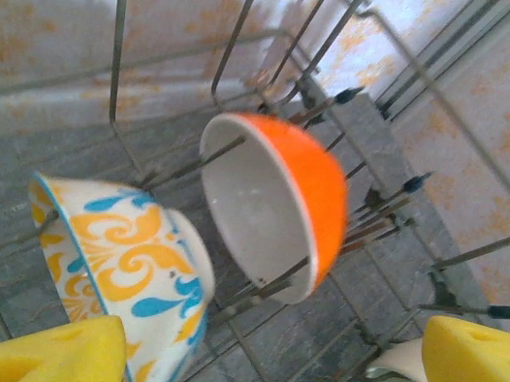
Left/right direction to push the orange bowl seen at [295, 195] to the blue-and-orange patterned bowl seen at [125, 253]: left.
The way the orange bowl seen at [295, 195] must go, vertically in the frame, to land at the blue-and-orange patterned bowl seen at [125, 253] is down.
